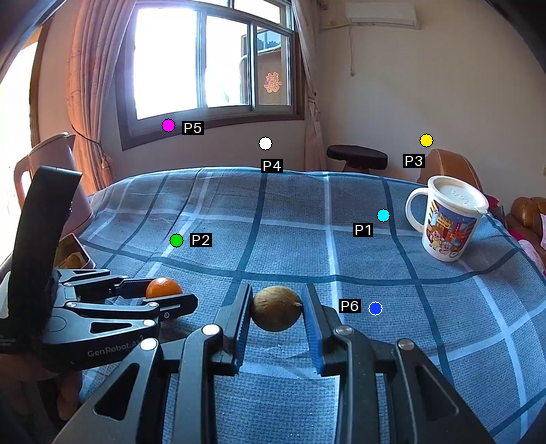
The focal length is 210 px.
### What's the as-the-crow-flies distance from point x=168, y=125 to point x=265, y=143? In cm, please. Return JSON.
{"estimate_cm": 90}

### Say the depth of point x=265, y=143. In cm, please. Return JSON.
{"estimate_cm": 179}

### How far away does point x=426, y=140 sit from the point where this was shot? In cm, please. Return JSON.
{"estimate_cm": 160}

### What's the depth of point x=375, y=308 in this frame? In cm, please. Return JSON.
{"estimate_cm": 17}

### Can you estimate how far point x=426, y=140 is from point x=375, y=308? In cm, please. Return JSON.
{"estimate_cm": 223}

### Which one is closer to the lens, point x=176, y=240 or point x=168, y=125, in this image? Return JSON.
{"estimate": "point x=176, y=240"}

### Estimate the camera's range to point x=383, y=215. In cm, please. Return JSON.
{"estimate_cm": 29}

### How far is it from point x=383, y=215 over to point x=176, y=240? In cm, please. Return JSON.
{"estimate_cm": 31}

